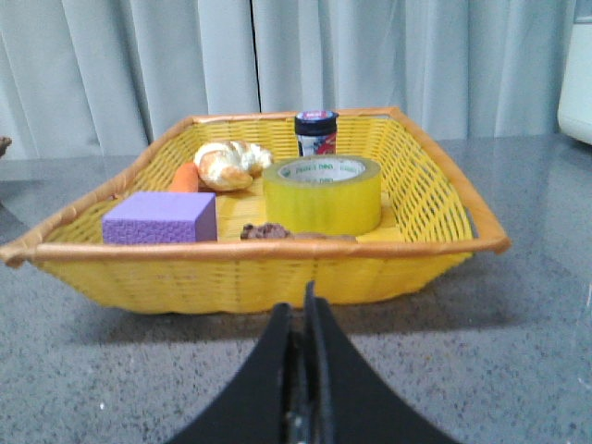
Which way would a fan aimed from the tape at the purple sponge push the air, right or left as seen by the camera?
a) left
b) right
a

After the wrist spins the camera half a turn around its viewing axis, where would the purple sponge be relative to the tape: right or left?
a) left
b) right
b

